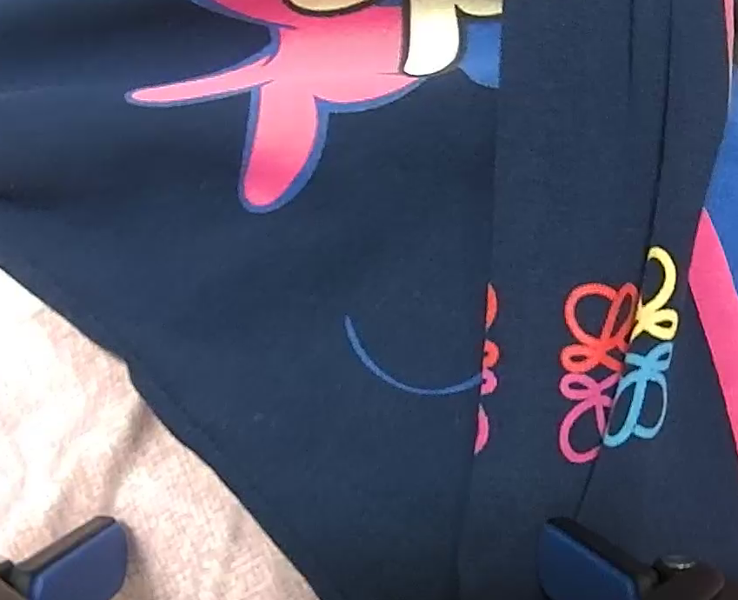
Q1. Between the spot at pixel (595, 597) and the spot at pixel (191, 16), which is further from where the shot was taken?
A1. Between the spot at pixel (595, 597) and the spot at pixel (191, 16), the one that lies farther from the camera is the spot at pixel (191, 16).

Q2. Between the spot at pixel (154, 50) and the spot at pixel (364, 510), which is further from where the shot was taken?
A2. Between the spot at pixel (154, 50) and the spot at pixel (364, 510), the one that lies farther from the camera is the spot at pixel (154, 50).

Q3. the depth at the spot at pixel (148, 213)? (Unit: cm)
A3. From the lens, the spot at pixel (148, 213) is about 15.2 cm away.

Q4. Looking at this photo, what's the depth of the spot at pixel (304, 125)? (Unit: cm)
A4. The spot at pixel (304, 125) lies at roughly 15.8 cm from the camera.

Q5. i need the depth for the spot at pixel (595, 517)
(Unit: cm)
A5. Looking through the camera, the spot at pixel (595, 517) is about 13.8 cm away.

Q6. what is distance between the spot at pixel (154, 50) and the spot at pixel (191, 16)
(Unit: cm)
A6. The distance of the spot at pixel (154, 50) from the spot at pixel (191, 16) is about 1.4 cm.

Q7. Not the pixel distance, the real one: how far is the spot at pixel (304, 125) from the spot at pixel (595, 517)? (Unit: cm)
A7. The segment joining the spot at pixel (304, 125) and the spot at pixel (595, 517) has a length of 11.7 cm.

